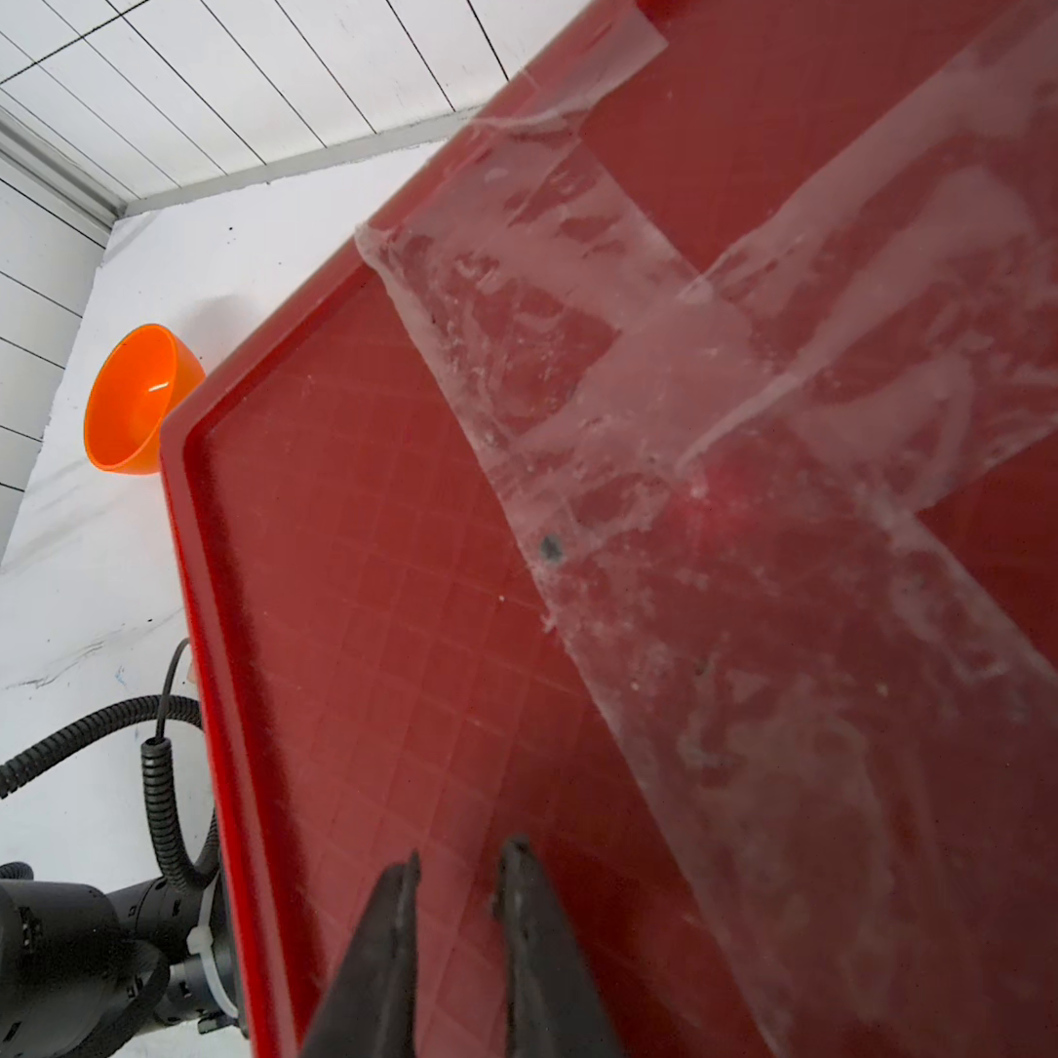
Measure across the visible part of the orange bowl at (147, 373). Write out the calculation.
Actual size ≈ 11.0 cm
Edges: (103, 469), (171, 333)
Size in pixels = √((171 − 103)² + (469 − 333)²) = 152 px
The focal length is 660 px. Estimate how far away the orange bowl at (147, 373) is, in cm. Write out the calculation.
Distance = focal length × actual size / size in pixels = 660 × 11.0 / 152 = 47.8 cm
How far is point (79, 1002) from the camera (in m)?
0.237
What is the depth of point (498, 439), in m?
0.125
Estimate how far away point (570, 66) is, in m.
0.142
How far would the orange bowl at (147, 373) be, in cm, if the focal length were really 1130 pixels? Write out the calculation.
Distance = focal length × actual size / size in pixels = 1130 × 11.0 / 152 = 81.8 cm
